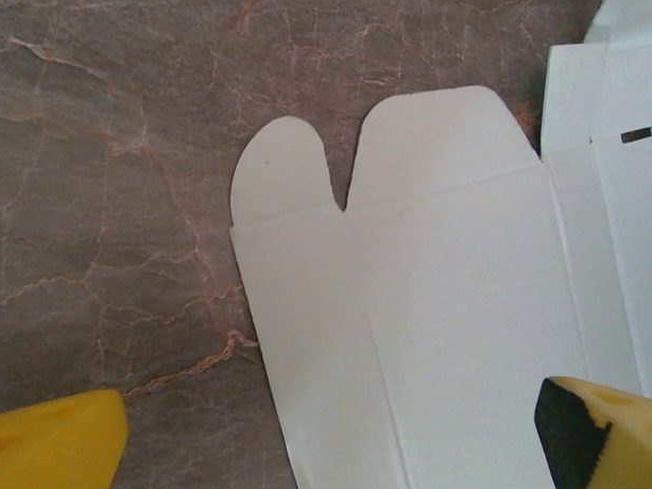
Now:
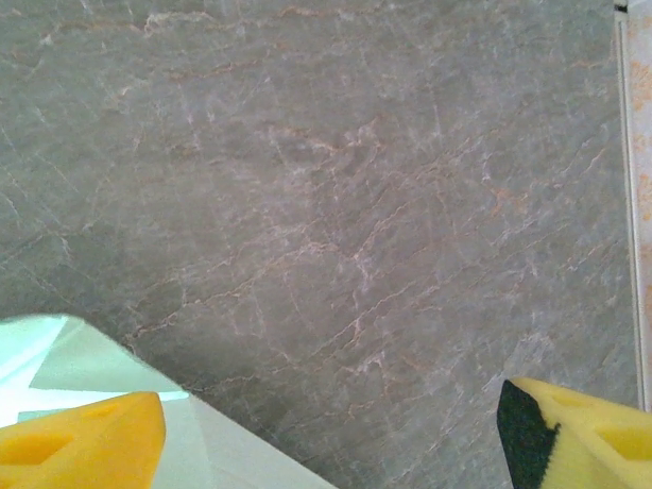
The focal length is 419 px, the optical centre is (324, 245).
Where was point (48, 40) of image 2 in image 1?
out of view
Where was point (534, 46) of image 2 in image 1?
out of view
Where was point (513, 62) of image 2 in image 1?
out of view
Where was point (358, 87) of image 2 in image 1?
out of view
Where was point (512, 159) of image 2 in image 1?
out of view
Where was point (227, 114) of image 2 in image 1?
out of view
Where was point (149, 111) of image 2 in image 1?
out of view
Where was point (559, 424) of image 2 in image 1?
on the gripper
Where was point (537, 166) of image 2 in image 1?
out of view
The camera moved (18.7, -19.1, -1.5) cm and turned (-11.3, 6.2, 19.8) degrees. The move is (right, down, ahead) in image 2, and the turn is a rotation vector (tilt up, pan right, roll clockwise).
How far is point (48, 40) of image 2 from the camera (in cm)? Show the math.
In image 1: out of view, so can't triangulate
Depth ≈ 19.9 cm
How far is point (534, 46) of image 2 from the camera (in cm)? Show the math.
In image 1: out of view, so can't triangulate
Depth ≈ 37.8 cm
